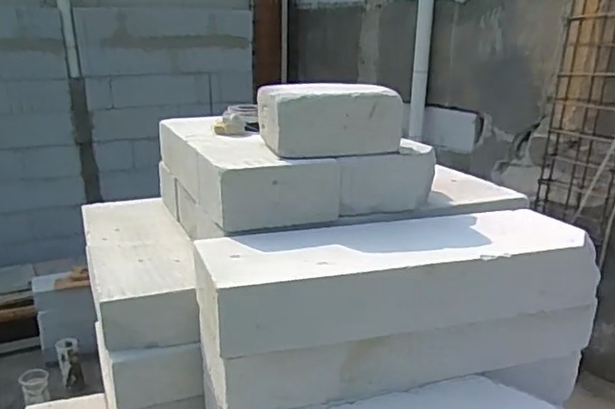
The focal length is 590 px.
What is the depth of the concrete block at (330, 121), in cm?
98.1
